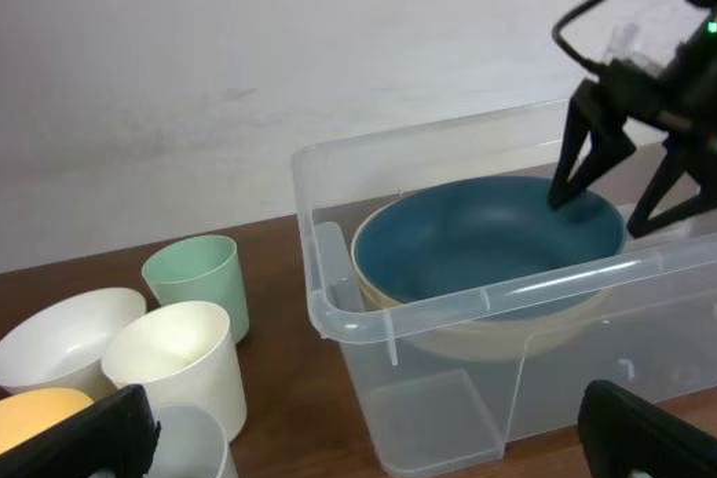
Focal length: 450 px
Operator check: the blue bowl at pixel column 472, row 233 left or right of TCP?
right
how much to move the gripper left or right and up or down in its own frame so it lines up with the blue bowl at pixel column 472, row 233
97 mm to the right; 104 mm down
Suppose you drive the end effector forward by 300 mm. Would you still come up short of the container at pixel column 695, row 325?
no
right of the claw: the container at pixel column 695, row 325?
yes
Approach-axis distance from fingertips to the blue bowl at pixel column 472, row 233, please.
324 mm
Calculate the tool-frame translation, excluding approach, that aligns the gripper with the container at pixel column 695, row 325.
182 mm to the right; 76 mm down
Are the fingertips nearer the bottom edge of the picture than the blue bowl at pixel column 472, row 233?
yes
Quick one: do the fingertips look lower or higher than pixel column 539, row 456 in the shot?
higher
